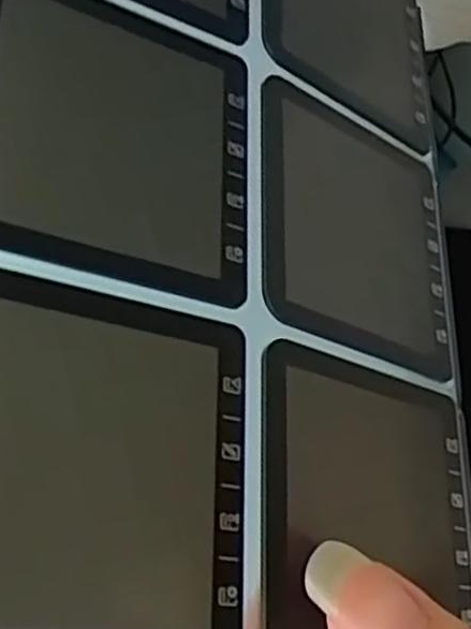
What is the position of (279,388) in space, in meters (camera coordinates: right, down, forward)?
(0.008, 0.013, 0.131)

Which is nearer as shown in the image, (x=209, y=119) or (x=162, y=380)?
(x=162, y=380)

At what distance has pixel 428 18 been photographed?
247mm

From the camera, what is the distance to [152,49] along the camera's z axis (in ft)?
0.492

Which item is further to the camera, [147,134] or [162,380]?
[147,134]

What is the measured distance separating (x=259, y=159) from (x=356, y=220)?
28 mm

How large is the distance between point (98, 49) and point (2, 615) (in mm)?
99

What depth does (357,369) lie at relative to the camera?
0.143 meters

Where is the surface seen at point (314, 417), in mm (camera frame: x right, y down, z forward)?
(14, 19, 135)

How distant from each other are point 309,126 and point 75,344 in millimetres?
75

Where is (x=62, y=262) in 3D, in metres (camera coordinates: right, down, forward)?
(-0.027, -0.007, 0.123)

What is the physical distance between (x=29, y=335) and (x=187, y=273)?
1.15 inches

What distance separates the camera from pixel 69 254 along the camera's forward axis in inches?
4.88

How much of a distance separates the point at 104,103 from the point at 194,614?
0.298 ft

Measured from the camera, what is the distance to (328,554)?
0.112m

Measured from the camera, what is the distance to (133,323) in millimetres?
123

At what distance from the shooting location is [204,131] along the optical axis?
0.485ft

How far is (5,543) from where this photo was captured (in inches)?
4.01

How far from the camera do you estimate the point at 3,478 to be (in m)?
0.106

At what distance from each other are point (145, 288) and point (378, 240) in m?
0.061
